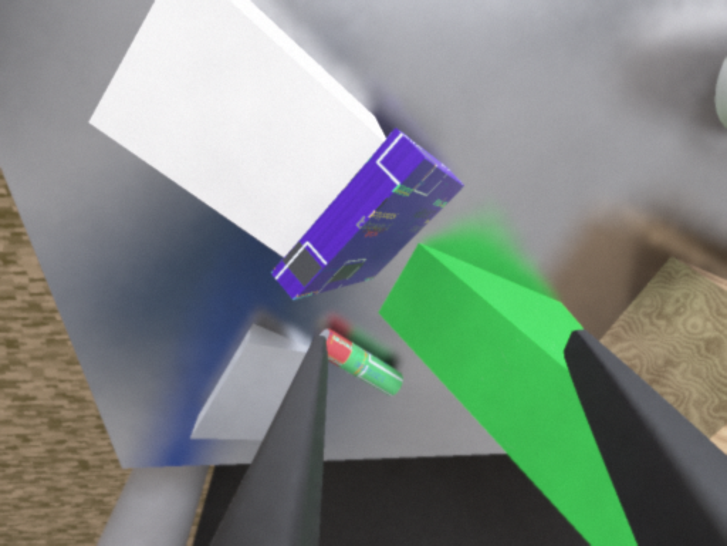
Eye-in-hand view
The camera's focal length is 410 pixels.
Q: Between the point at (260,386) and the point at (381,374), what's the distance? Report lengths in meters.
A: 0.083 metres
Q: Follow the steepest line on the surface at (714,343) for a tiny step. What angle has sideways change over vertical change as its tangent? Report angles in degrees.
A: 0°
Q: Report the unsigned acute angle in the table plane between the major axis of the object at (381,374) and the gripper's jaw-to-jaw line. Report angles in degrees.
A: 41°
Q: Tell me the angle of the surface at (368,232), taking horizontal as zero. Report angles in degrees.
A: 55°
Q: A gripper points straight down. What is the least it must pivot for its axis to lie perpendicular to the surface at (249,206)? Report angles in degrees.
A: 0°
